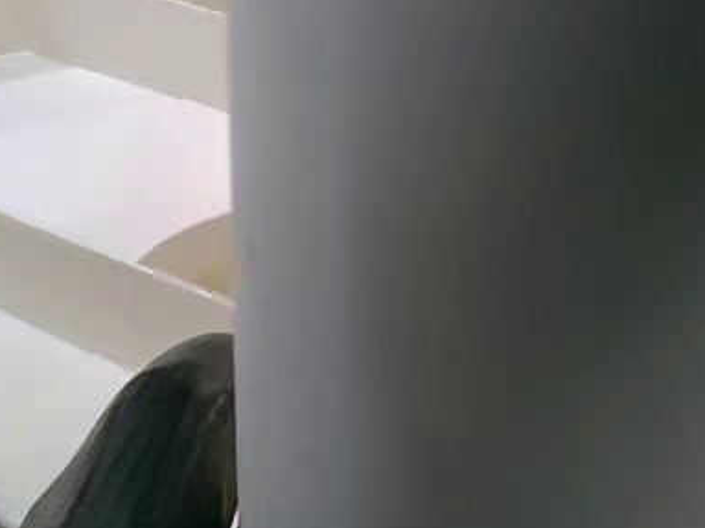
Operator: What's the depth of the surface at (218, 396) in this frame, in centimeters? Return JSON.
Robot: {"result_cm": 6.7}
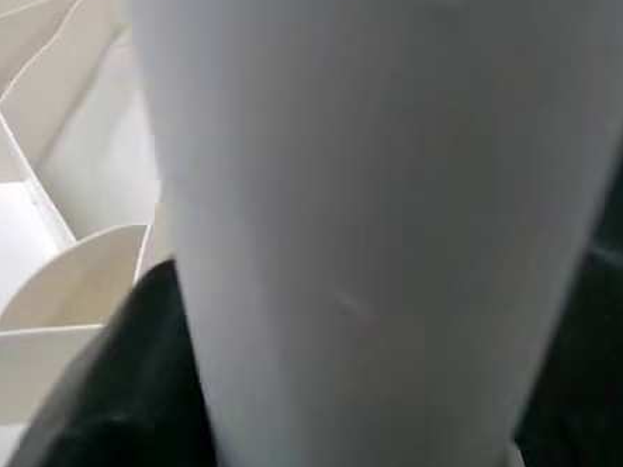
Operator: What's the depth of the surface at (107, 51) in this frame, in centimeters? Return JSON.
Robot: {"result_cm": 32.8}
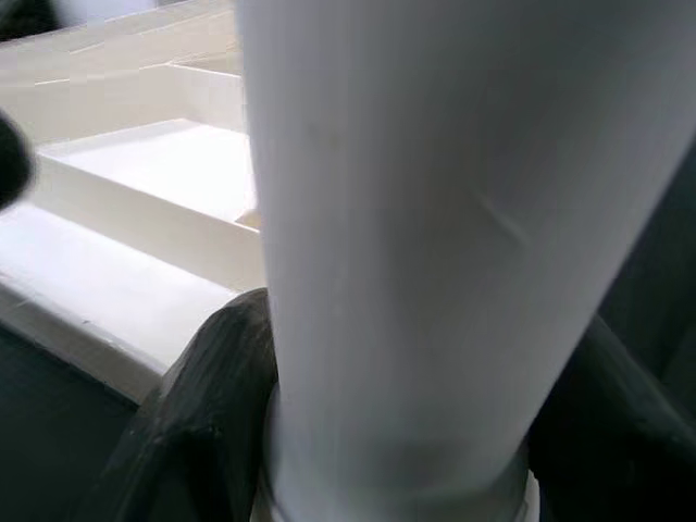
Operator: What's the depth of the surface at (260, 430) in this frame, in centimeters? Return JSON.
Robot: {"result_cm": 6.2}
